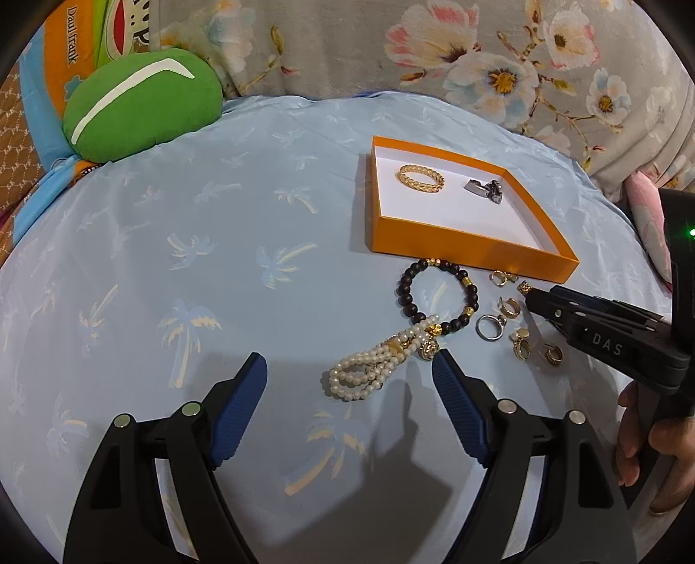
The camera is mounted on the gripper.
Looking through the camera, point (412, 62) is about 39.1 cm away.
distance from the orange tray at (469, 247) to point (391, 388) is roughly 12.2 cm
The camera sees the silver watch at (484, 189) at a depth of 29.7 cm.
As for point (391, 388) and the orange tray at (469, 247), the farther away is the orange tray at (469, 247).
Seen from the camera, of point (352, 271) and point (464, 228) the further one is point (464, 228).
